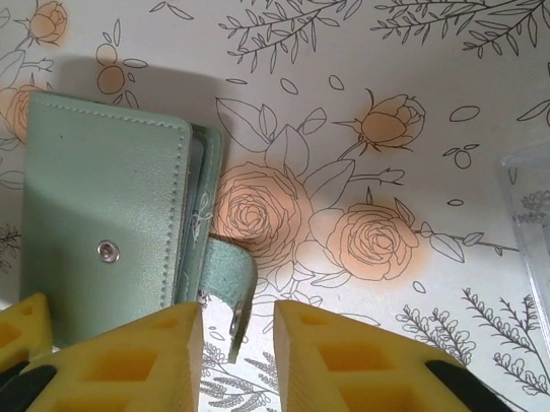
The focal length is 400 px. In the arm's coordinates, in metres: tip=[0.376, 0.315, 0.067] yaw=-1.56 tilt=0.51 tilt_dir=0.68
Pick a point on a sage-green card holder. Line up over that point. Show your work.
Sage-green card holder: at (119, 245)
Spot straight below the gripper: (282, 260)
Error right in the picture ≈ -0.054 m
Error up in the picture ≈ 0.007 m
Picture right, in the arm's axes = (cos(yaw), sin(yaw)) = (cos(-1.56), sin(-1.56)) = (0.011, -1.000)
Picture up, in the arm's axes = (-sin(yaw), cos(yaw)) = (1.000, 0.011)
Move = error right × picture right + error up × picture up = -0.054 × (0.011, -1.000) + 0.007 × (1.000, 0.011) = (0.006, 0.054) m
New position = tip + move = (0.376, 0.315) + (0.006, 0.054) = (0.382, 0.369) m
Length of the move = √(0.006² + 0.054²) = 0.054 m
Lined up to begin with (within 0.02 m)? 0.054 ≥ 0.02, so no
